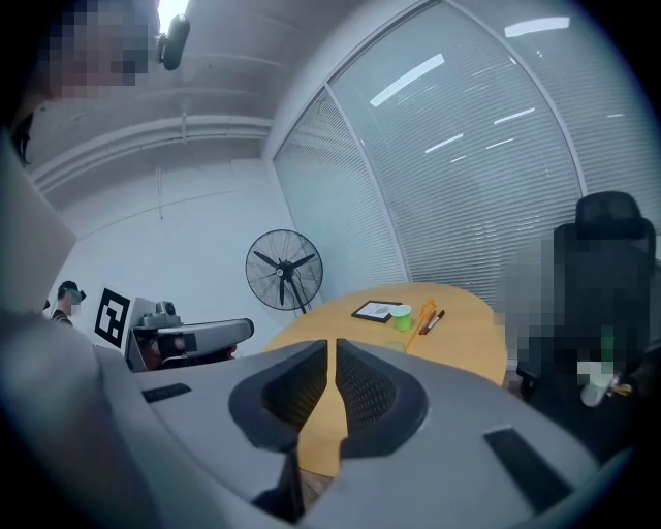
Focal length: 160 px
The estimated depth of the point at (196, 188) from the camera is 131.1 cm.
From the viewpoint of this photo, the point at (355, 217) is 115.3 cm away.
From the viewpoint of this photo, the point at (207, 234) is 135.4 cm away.
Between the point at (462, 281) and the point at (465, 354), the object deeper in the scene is the point at (462, 281).
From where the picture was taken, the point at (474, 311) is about 42.1 cm away.
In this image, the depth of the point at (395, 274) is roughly 107.2 cm.
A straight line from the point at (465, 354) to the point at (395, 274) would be 79.9 cm long.
